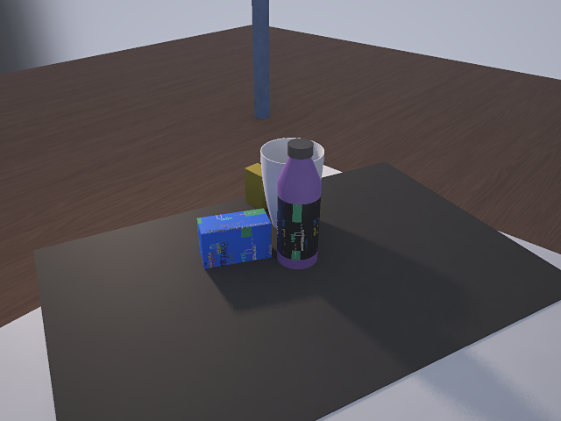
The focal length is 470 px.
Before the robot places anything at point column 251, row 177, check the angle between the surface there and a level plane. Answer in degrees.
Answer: 89°.
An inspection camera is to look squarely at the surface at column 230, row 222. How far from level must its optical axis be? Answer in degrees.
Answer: 90°.
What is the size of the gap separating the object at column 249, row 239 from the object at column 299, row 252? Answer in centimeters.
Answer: 0.7 cm.
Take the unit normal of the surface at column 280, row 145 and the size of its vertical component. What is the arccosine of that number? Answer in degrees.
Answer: 89°.
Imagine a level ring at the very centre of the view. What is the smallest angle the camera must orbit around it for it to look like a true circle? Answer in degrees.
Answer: 58°.
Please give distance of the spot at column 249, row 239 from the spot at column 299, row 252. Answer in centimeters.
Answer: 6.6 cm.
